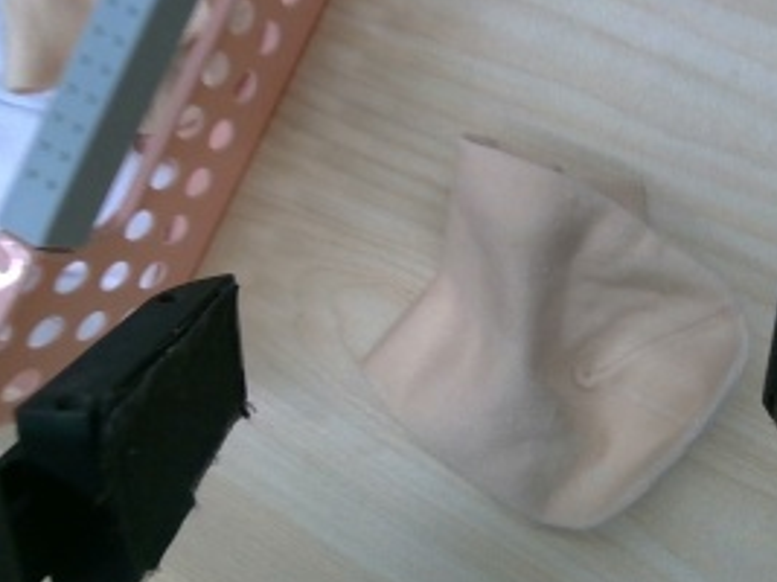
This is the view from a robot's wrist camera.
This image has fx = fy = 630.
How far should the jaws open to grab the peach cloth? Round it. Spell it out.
Three inches

